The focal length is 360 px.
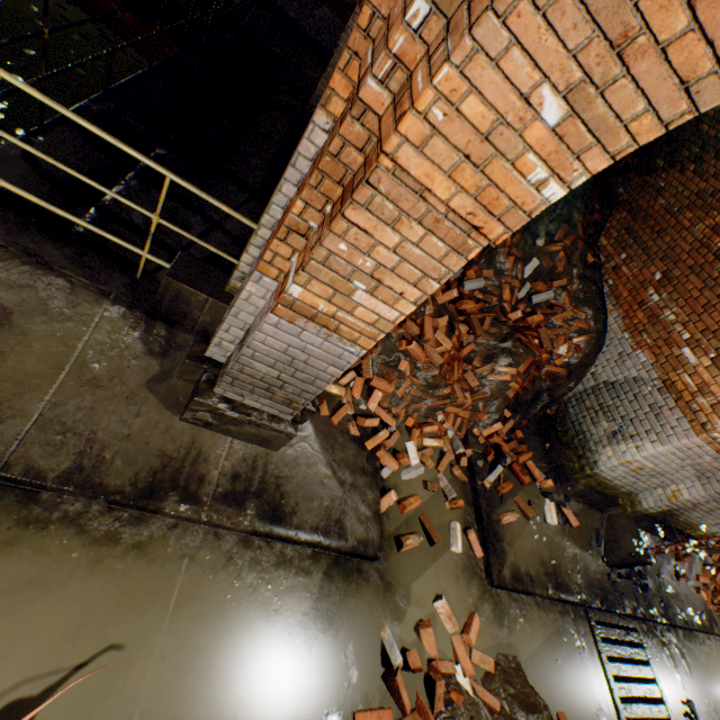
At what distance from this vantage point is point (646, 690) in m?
4.83

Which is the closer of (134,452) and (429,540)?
(134,452)

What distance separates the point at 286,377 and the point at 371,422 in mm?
1740

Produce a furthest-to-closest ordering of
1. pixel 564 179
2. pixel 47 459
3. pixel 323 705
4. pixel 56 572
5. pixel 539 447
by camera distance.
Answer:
pixel 539 447 > pixel 323 705 > pixel 47 459 > pixel 56 572 > pixel 564 179

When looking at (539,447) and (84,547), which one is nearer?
(84,547)

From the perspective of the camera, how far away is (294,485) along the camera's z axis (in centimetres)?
322

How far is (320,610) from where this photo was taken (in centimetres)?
295

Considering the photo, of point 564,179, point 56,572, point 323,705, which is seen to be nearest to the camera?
point 564,179

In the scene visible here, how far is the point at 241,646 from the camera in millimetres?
2518

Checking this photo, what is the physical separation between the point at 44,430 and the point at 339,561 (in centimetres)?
250

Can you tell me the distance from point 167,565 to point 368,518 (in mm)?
1759

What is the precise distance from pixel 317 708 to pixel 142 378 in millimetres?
2753

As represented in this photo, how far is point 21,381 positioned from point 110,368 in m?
0.50

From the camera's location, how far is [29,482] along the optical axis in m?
2.23

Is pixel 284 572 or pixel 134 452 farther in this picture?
pixel 284 572

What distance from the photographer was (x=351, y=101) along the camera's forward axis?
176cm

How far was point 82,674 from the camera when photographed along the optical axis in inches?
79.7

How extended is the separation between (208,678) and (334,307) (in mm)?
2519

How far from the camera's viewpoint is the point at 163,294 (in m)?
2.77

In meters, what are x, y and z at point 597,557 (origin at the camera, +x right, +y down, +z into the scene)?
(3.67, 3.04, 5.55)

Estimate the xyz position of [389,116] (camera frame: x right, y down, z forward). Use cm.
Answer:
(12, -100, 147)

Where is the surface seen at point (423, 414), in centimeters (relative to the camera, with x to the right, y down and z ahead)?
(89, 77, 507)

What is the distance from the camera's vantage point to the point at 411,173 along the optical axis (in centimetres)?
149
